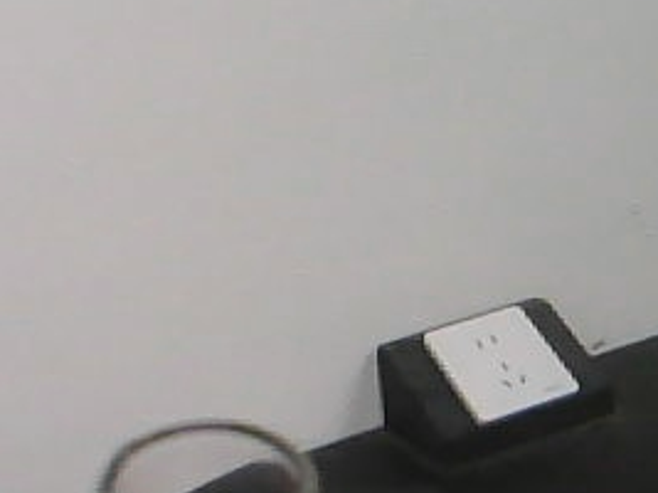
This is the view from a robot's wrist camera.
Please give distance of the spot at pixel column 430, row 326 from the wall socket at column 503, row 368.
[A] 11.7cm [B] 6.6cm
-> B
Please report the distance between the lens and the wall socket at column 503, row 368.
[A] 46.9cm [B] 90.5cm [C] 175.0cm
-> B
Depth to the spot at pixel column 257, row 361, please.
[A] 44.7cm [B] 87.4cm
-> B
